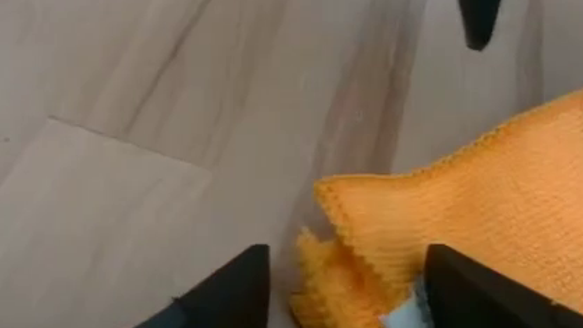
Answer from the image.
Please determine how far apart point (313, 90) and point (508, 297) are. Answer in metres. 0.072
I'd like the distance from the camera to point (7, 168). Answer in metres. 0.098
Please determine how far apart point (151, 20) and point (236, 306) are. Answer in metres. 0.083
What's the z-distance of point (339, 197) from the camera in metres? 0.101
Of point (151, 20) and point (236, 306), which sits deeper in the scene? point (151, 20)
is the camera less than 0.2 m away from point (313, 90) Yes
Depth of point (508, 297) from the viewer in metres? 0.073
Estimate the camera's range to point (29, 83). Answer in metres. 0.107
